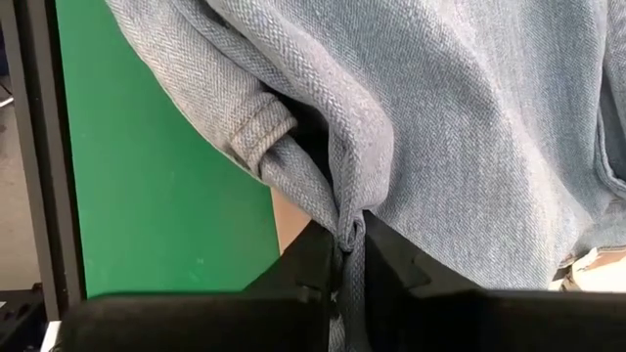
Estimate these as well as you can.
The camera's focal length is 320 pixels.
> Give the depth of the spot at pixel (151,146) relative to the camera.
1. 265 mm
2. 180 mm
2.
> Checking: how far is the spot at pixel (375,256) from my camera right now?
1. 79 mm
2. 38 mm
1.
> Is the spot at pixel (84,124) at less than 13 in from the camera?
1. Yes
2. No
1.
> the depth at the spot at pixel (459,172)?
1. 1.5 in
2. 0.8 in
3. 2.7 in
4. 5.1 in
4.
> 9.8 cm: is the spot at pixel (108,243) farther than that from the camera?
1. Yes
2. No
1.
